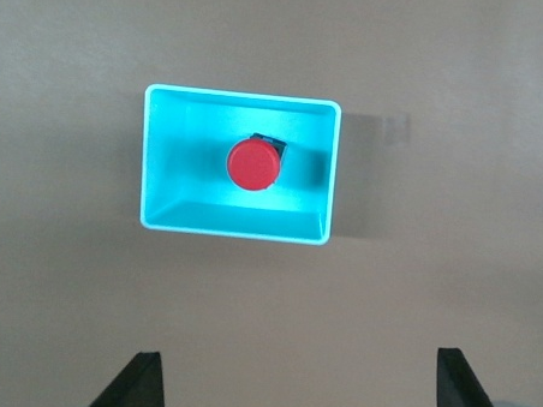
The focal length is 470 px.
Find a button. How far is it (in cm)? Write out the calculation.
Position in the image: (256, 166)
Opposite edges: (249, 190), (258, 137)
Apparent size = sqrt((258 - 249)^2 + (190 - 137)^2) = 54 px
True size ≈ 3.9 cm
Depth = focal length * true size / apparent size = 470 * 3.9 / 54 = 33.9 cm
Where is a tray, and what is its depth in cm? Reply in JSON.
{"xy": [171, 150], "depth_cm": 38.2}
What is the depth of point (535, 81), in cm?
40.3
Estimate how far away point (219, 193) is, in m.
0.417
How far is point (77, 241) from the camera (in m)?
0.422
